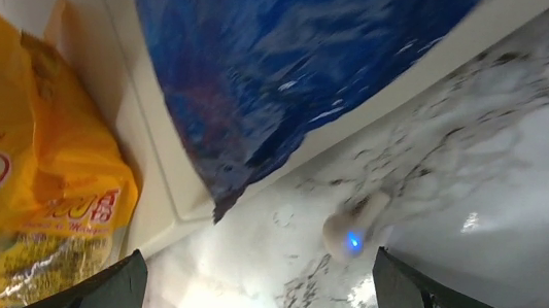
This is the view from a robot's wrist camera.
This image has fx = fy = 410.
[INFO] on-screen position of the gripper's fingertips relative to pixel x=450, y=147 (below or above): below
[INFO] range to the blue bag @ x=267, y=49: 84 millimeters
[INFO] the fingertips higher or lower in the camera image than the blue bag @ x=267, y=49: lower
